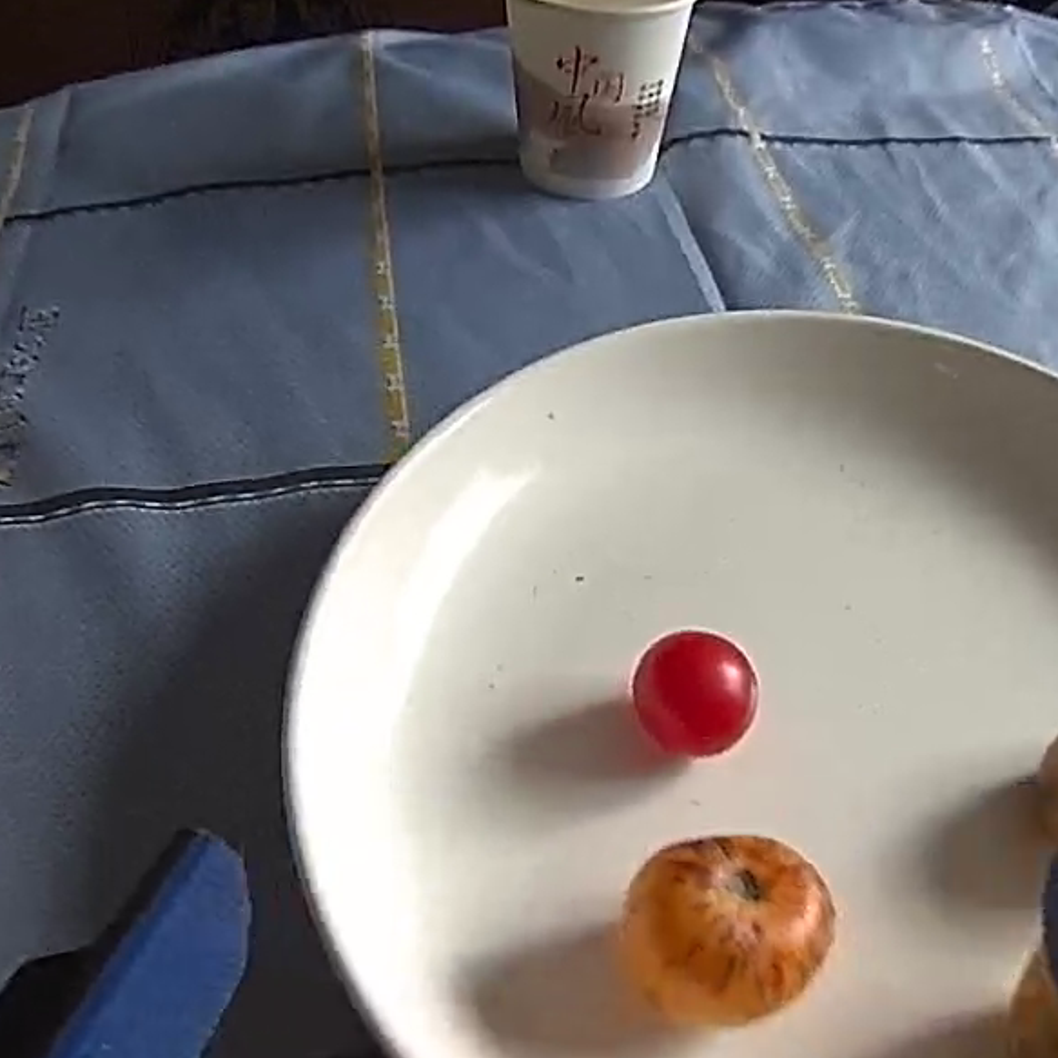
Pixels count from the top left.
If this photo were flipped vertically, which side would the white plate seen at 935,545 be on, right or left? right
If the red tomato seen at 694,694 were laid flat and centered on top of the paper cup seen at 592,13, would it overhang the edges? no
If the ratio of the length of the red tomato seen at 694,694 to the length of the paper cup were reported as less than 1, would that be an error? no
Would `dist(the red tomato seen at 694,694) < dist(the paper cup)` evaluate to true, with dist measured from the camera? yes
If the arm drove the camera straight at either of the paper cup or the red tomato seen at 694,694 at the same speed, which would leave less time to stop before impact? the red tomato
Which direction, right or left, would you tug the white plate seen at 935,545 to get it farther from the middle of the image? right
